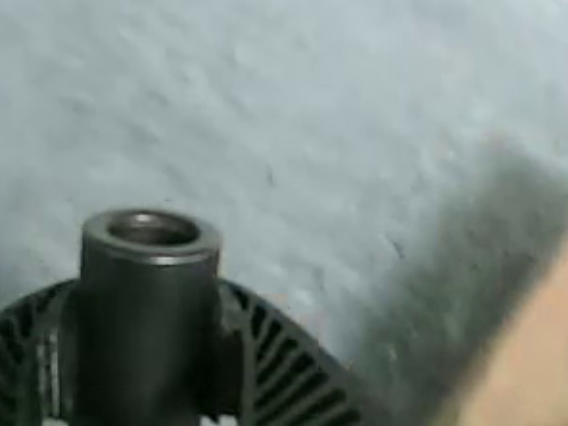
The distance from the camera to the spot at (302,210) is 11.0 in.
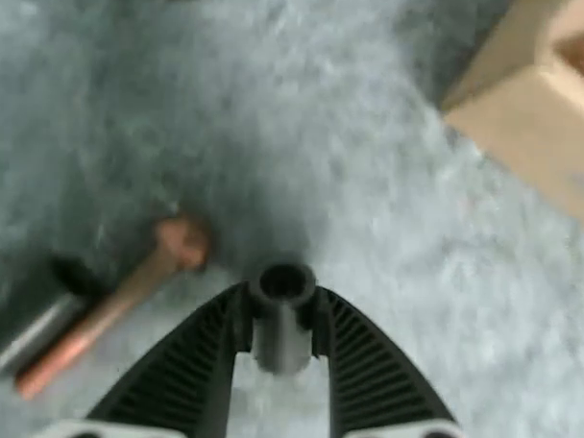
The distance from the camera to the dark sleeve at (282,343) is 4.6 in.
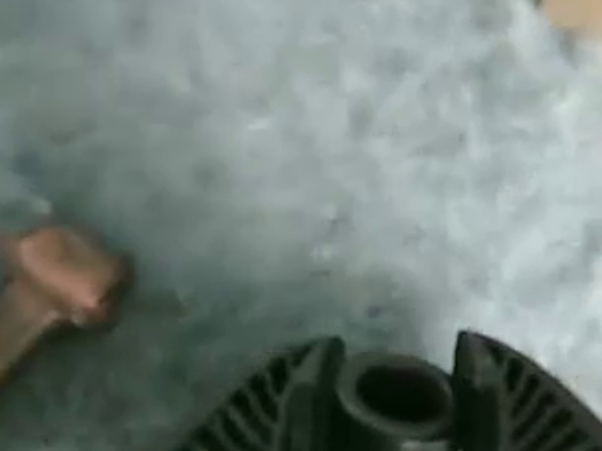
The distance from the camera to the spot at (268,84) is 5.7 in.
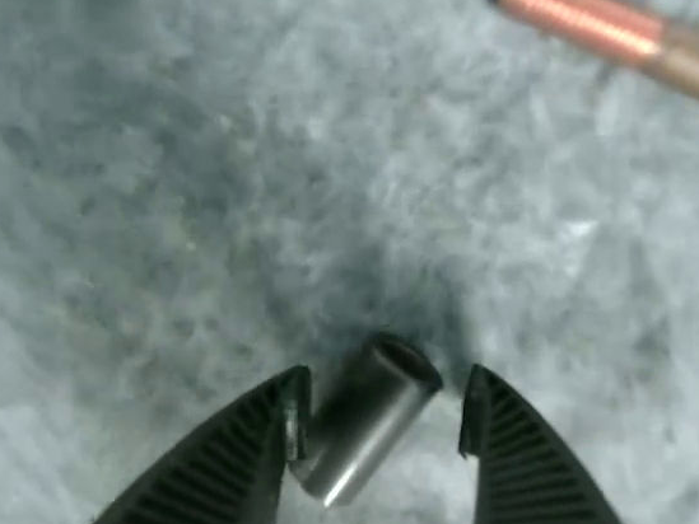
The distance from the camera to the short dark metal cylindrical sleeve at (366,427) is 4.5 in.
